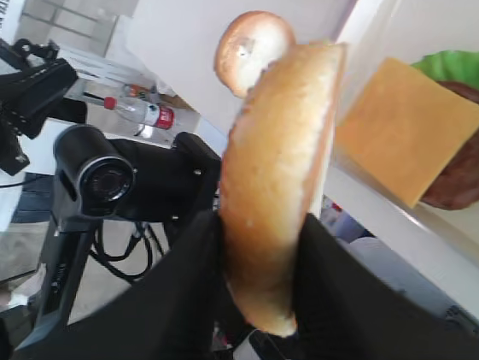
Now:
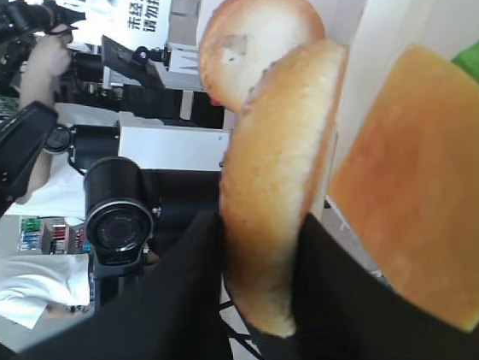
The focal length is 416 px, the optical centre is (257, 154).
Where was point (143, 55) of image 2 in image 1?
[25, 48]
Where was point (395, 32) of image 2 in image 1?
[349, 55]
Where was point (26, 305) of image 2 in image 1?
out of view
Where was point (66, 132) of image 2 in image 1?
out of view
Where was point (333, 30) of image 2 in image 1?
hidden
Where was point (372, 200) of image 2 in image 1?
[361, 135]
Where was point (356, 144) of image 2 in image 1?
[349, 106]
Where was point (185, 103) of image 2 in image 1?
hidden
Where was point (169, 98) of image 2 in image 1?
hidden
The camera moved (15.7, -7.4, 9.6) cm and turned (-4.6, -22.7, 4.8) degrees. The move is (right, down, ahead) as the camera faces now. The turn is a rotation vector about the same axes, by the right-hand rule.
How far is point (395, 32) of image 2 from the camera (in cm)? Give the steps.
In image 1: (349, 55)
Lens distortion: small
Corrected for the turn = (349, 55) rotated by (4.6, 22.7, -4.8) degrees = (542, -21)
Parallax in x = 542 − 395 = 147 px
Pixels from centre = 542 − 257 = 285 px
Depth = (focal length × move right − pixels from centre × move ahead) / parallax = (416 × 15.7 − 285 × 9.6) / 147 = (6531.2 − 2736) / 147 = 3795.2 / 147 = 25.8 cm
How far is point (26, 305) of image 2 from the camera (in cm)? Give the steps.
In image 1: out of view, so can't triangulate
Depth by eye ≈ 268.1 cm
